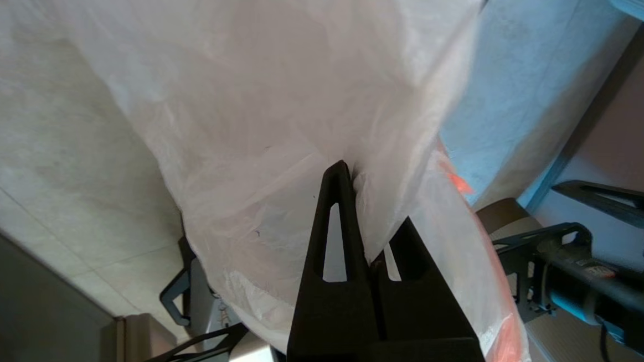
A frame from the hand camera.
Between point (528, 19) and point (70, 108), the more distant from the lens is point (528, 19).
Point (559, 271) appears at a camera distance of 49.2 cm.
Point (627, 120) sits 94.5 cm from the camera.
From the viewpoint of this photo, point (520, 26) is 75.0 cm away.
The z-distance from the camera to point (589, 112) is 103.1 cm.
